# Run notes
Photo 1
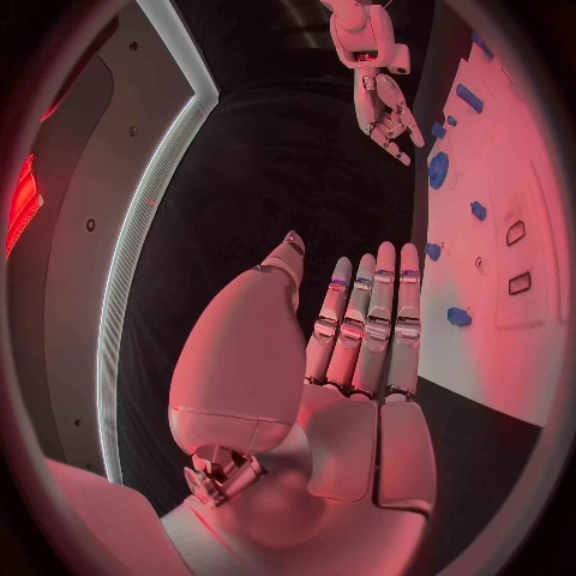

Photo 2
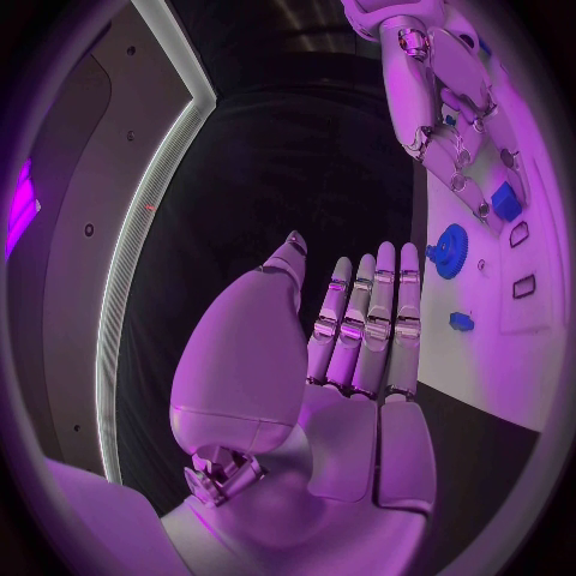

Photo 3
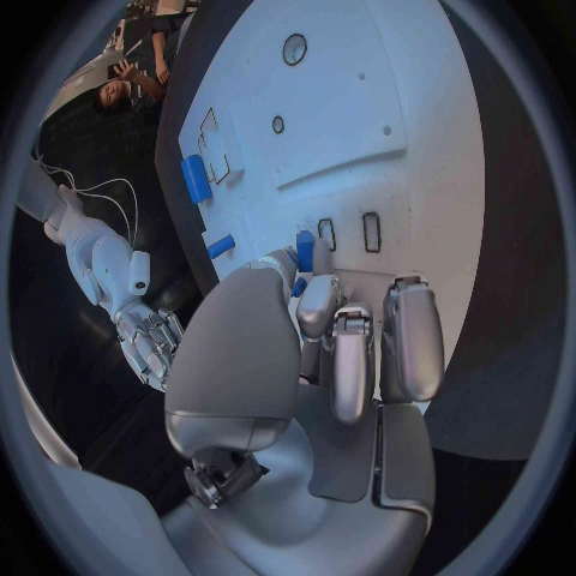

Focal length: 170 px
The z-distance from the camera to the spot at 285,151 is 12 cm.
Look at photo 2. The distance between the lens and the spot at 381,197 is 56 cm.
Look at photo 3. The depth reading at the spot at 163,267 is 91 cm.
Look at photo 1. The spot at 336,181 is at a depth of 62 cm.
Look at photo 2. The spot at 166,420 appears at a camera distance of 60 cm.
